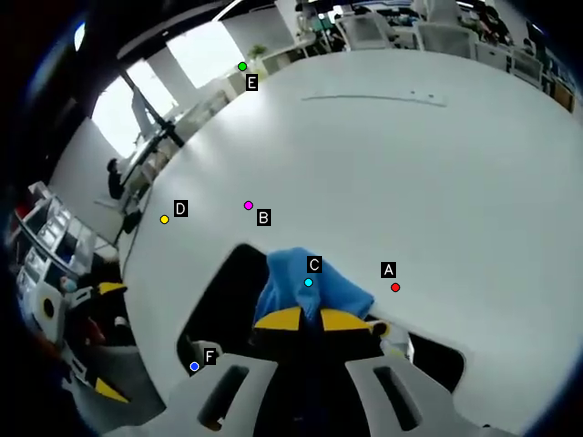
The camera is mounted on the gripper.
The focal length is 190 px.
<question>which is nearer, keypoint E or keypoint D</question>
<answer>Keypoint D.</answer>
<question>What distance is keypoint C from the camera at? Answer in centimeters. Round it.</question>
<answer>12 centimetres.</answer>
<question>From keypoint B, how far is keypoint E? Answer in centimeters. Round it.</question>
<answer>457 centimetres.</answer>
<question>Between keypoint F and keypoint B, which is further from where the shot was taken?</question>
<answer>Keypoint B.</answer>
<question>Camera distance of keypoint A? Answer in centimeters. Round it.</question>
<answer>12 centimetres.</answer>
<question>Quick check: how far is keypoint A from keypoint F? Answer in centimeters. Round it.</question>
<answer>20 centimetres.</answer>
